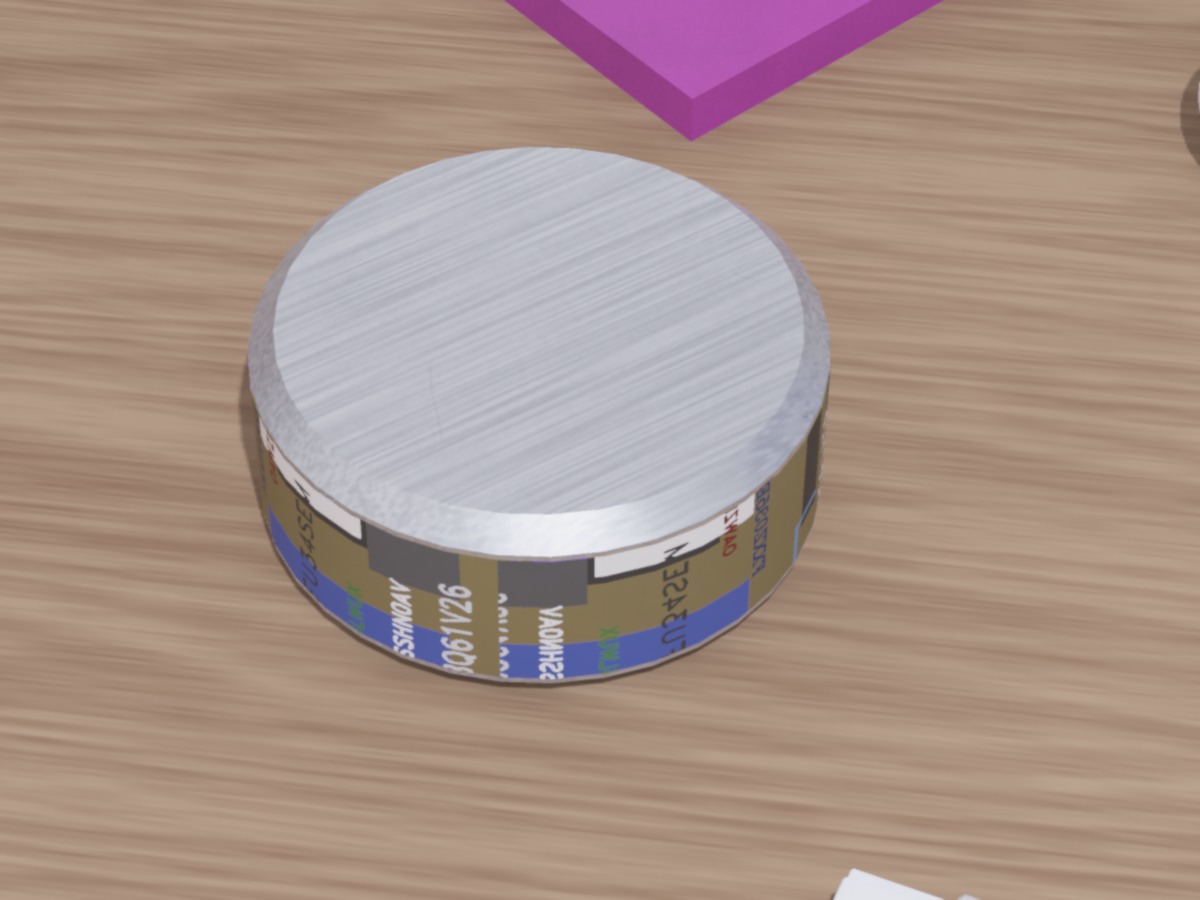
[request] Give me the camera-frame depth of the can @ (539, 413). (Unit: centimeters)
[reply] 45.2 cm
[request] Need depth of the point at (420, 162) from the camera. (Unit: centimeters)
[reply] 54.3 cm
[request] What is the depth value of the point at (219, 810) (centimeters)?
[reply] 44.7 cm
